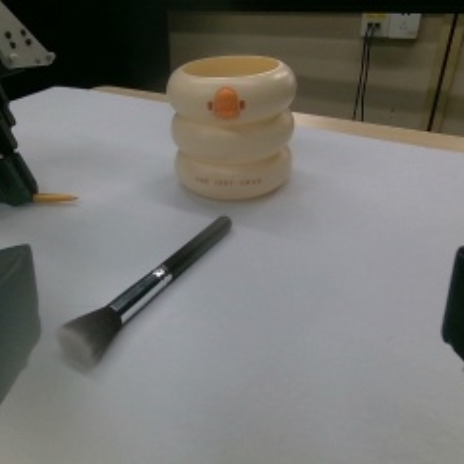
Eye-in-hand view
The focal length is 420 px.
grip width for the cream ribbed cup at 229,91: 9.5 centimetres
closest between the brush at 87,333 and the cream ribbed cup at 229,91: the brush
